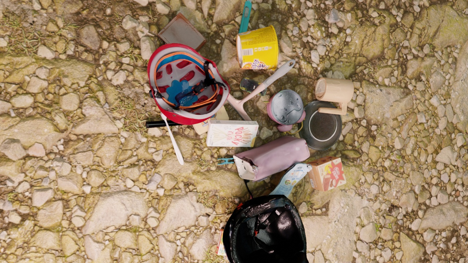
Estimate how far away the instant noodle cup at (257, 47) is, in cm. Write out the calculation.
Edges: (269, 25), (269, 69)
True size ≈ 13.6 cm
Size in the image = 69 - 25 = 44 px
Focal length ≈ 340 px
Depth = focal length · true size / size in the image = 340 · 13.6 / 44 = 105.1 cm
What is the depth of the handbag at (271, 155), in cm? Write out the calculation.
Edges: (237, 171), (306, 145)
True size ≈ 23.2 cm
Size in the image = √((306 - 237)² + (171 - 145)²) = 74 px
Depth = focal length · true size / size in the image = 340 · 23.2 / 74 = 106.6 cm
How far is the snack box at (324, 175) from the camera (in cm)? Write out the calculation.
Edges: (308, 177), (342, 167)
True size ≈ 12.1 cm
Size in the image = √((342 - 308)² + (177 - 167)²) = 35 px
Depth = focal length · true size / size in the image = 340 · 12.1 / 35 = 117.5 cm
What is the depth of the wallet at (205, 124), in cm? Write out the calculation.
Edges: (194, 130), (226, 112)
True size ≈ 11.6 cm
Size in the image = √((226 - 194)² + (130 - 112)²) = 37 px
Depth = focal length · true size / size in the image = 340 · 11.6 / 37 = 106.6 cm
